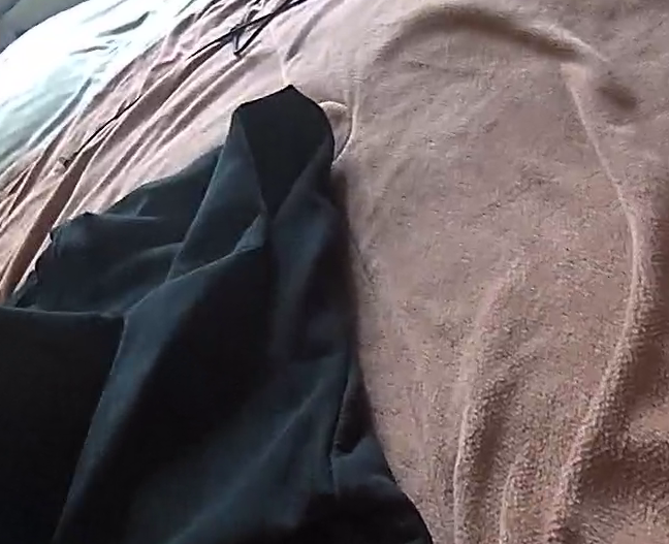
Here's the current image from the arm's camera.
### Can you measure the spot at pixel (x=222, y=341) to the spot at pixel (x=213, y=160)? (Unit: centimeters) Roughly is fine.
17 cm

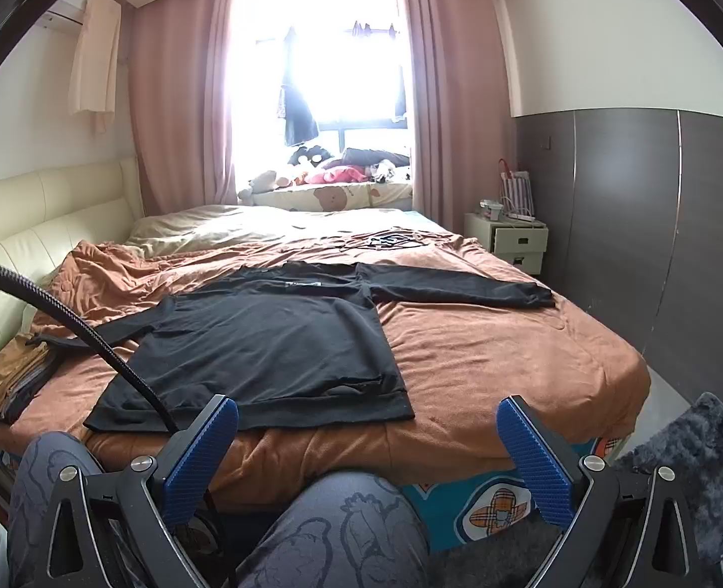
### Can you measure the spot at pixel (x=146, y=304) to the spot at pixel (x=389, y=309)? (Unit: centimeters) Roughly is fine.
72 cm

